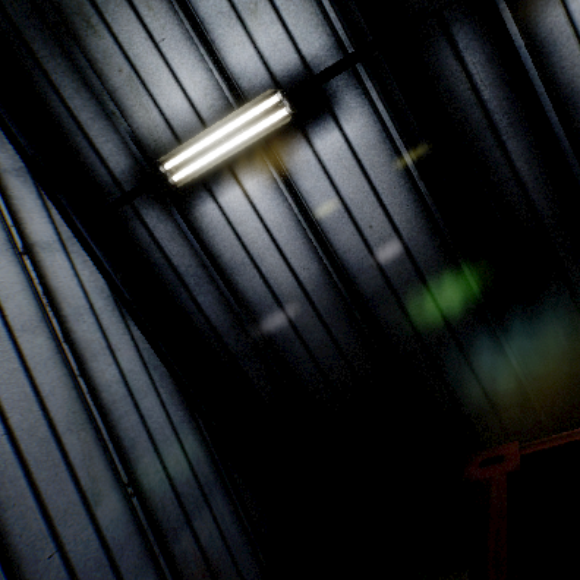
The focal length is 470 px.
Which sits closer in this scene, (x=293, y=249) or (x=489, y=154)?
(x=489, y=154)

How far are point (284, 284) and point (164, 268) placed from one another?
1.67 metres

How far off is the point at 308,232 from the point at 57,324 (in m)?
2.84

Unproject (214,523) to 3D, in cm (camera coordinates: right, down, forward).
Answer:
(-83, 273, 623)

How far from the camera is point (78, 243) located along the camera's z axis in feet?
19.7

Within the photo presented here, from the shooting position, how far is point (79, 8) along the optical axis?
5.38 m

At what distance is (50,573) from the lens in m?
4.63

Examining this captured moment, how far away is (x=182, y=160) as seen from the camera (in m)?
5.30

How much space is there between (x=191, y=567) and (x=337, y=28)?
19.8 ft

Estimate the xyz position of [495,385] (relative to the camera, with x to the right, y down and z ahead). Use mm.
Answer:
(2612, 1182, 5809)

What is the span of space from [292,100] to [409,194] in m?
1.66

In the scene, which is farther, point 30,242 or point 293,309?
point 293,309

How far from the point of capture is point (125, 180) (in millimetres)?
6169

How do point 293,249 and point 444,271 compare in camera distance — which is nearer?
point 444,271

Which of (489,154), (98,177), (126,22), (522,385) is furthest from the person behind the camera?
(98,177)

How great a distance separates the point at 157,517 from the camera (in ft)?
18.5

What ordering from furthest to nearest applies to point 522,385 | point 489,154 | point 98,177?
1. point 98,177
2. point 522,385
3. point 489,154

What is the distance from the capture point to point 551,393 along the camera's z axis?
221 inches

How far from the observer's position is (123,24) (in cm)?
531

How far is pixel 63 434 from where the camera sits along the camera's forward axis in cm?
511

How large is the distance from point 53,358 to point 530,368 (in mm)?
5329

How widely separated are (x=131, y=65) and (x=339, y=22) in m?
2.53

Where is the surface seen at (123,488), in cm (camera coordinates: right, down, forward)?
(-164, 197, 542)
